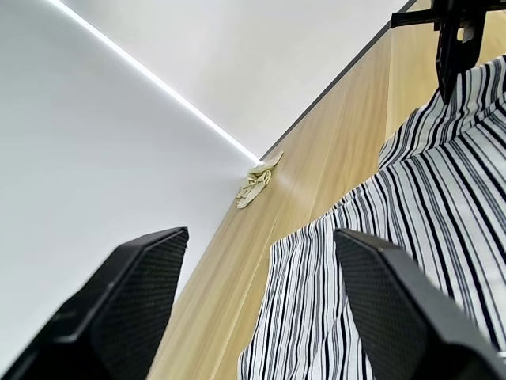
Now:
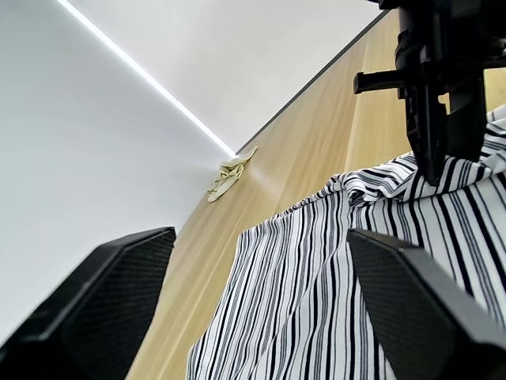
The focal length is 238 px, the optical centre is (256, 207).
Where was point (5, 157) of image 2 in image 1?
[55, 179]
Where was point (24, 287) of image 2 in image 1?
hidden
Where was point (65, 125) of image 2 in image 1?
[104, 146]
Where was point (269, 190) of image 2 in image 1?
[302, 195]
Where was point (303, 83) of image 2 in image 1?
[325, 84]
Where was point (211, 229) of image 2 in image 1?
[244, 236]
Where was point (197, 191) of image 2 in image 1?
[225, 199]
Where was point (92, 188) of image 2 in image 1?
[131, 202]
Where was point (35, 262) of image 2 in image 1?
[86, 274]
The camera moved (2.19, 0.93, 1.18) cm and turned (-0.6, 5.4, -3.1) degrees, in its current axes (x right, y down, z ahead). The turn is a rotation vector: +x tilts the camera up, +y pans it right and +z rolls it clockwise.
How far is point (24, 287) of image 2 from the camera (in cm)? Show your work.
Match in image 1: hidden, so can't triangulate
Depth ≈ 55.8 cm
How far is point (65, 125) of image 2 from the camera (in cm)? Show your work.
Match in image 1: (104, 146)
Lens distortion: small
With the camera's turn undone = (104, 146) rotated by (0.6, -5.4, 3.1) degrees = (74, 130)
Shift in x = 74 - 65 = 9 px, too small to triangulate
Depth ≈ 72.5 cm
